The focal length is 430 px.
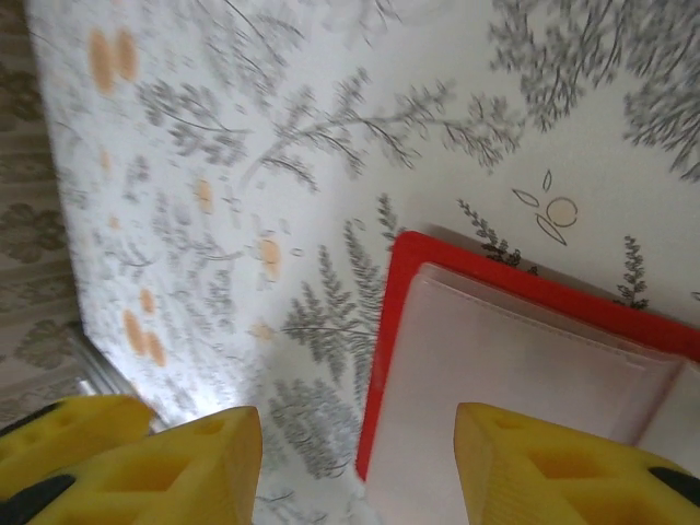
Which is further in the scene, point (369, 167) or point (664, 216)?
point (369, 167)

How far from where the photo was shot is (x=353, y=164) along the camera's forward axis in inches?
5.82

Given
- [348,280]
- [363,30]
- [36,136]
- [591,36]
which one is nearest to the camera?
[591,36]

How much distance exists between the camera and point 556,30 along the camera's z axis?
0.10 meters

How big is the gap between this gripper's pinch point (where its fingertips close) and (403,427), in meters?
0.05

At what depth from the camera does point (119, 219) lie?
1.031 feet

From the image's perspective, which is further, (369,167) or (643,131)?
(369,167)

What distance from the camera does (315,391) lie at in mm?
194

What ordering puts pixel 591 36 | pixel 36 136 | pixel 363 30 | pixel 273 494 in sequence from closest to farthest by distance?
pixel 591 36, pixel 363 30, pixel 273 494, pixel 36 136

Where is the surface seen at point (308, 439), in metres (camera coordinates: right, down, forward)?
(-0.022, 0.086, 0.207)

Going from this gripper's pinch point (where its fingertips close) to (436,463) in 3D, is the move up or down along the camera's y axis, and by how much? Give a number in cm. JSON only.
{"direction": "down", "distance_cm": 2.8}

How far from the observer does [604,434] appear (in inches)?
4.02

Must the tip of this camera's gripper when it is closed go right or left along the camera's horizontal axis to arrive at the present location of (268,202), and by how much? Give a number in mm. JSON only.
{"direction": "left", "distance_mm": 38}

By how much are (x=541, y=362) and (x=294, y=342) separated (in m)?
0.12

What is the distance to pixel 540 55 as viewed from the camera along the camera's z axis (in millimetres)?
101

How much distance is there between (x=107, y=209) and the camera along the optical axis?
0.33 metres

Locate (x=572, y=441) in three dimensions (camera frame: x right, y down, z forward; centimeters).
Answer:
(3.7, 3.0, 7.1)

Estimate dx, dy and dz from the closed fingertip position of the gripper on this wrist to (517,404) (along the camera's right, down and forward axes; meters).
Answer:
(0.043, 0.002, 0.020)

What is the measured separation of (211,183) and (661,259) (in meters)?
0.19

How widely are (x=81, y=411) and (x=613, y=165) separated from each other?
0.665ft

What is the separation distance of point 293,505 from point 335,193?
179 mm

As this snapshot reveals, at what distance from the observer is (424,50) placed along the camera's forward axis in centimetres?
12.0

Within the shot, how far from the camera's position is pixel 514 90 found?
10.6 cm

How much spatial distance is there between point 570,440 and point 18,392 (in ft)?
2.05

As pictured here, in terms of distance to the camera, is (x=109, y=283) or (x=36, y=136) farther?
(x=36, y=136)

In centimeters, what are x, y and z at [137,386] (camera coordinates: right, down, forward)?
(-19.3, 11.1, 37.9)
